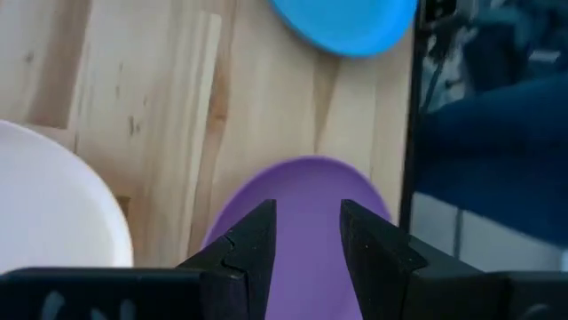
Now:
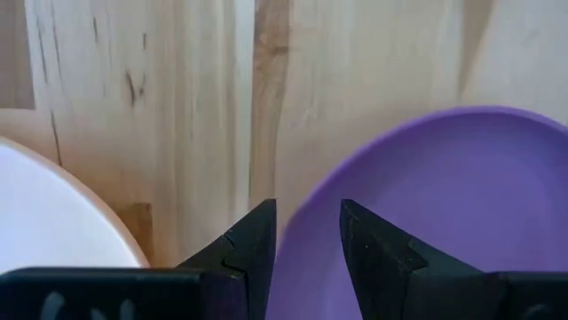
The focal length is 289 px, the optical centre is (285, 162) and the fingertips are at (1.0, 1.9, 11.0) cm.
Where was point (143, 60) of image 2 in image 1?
[142, 111]
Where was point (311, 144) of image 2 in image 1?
[234, 170]
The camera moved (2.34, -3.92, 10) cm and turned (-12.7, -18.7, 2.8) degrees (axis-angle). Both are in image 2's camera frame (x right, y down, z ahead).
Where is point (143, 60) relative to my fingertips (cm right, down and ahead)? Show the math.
Same point in image 1: (142, 111)
Lens distortion: small
Without the rotation = (142, 111) rotated by (12.7, 18.7, -2.8) degrees = (238, 54)
Disparity in x = 238 - 143 = 95 px
Pixels from centre = 238 - 285 = -47 px
Depth = (focal length * move right - pixels from centre * move ahead) / disparity = (289 * 2.34 - (-47) * 10) / 95 = (676.26 - (-470)) / 95 = 1146.26 / 95 = 12.1 cm
Right of the camera = (x - centre x) * depth / focal length = (143 - 285) * 12.1 / 289 = -5.9 cm
Down from the camera = (y - centre y) * depth / focal length = (60 - 162) * 12.1 / 289 = -4.3 cm
From the fingertips = (right, down, depth) - fingertips = (-5.9, -4.3, 12.1) - (1.0, 1.9, 11.0) = (-6.9, -6.2, 1.1) cm
Between the fingers? no
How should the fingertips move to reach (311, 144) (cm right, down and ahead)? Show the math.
Same point in image 1: (234, 170)
Lens distortion: small
Without the rotation = (234, 170) rotated by (12.7, 18.7, -2.8) degrees = (328, 105)
Disparity in y = 105 - 144 = -39 px
Pixels from centre = 105 - 162 = -57 px
Depth = (focal length * move down - pixels from centre * move ahead) / disparity = (289 * (-3.92) - (-57) * 10) / (-39) = (-1132.88 - (-570)) / (-39) = -562.88 / (-39) = 14.4 cm
Right of the camera = (x - centre x) * depth / focal length = (311 - 285) * 14.4 / 289 = 1.3 cm
Down from the camera = (y - centre y) * depth / focal length = (144 - 162) * 14.4 / 289 = -0.9 cm
From the fingertips = (right, down, depth) - fingertips = (1.3, -0.9, 14.4) - (1.0, 1.9, 11.0) = (0.3, -2.8, 3.4) cm
Between the fingers? no
